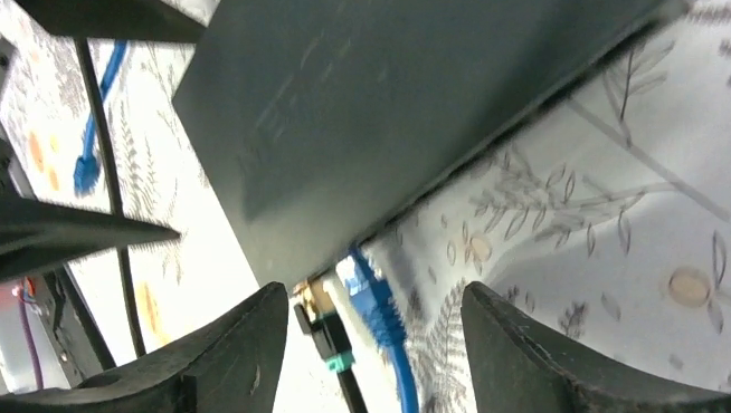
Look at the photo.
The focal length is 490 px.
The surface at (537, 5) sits 10.1 cm from the camera.
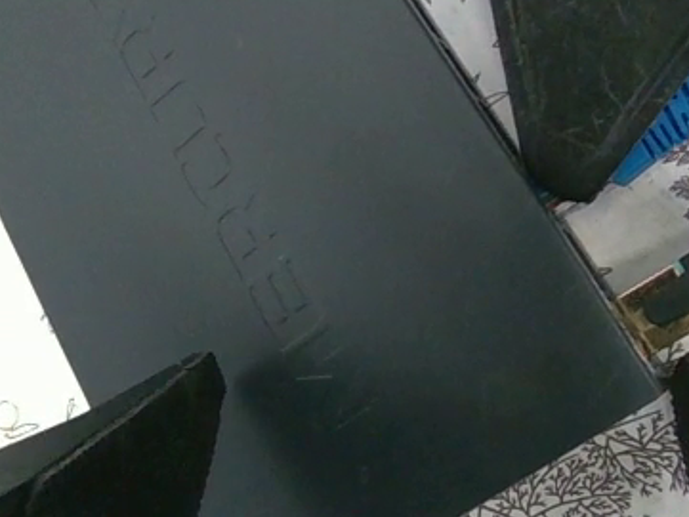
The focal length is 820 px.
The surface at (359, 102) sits 15.0 cm from the camera.
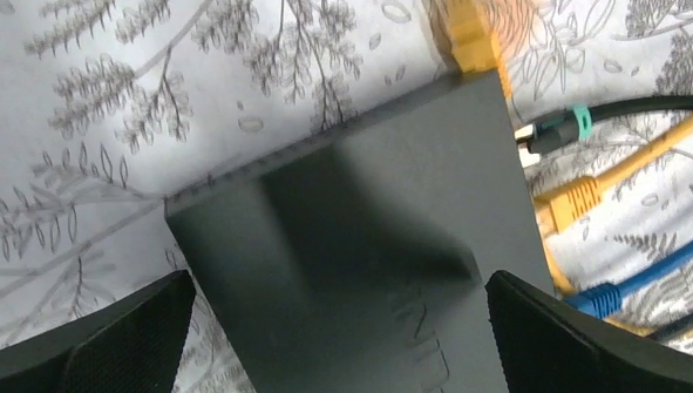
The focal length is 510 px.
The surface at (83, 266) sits 14.2 cm from the camera.
